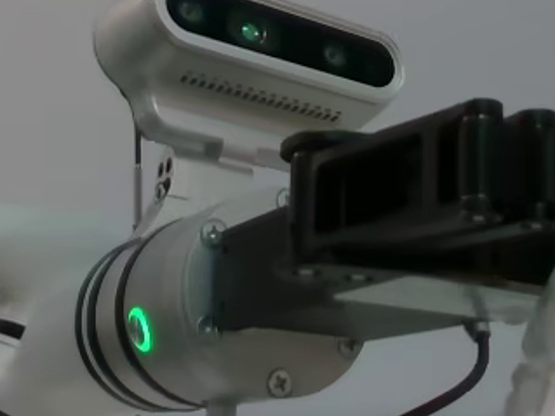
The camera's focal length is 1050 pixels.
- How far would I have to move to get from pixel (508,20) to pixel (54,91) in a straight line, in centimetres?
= 33.8
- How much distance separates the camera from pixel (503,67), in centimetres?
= 80.4
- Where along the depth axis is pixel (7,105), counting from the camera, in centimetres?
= 76.5
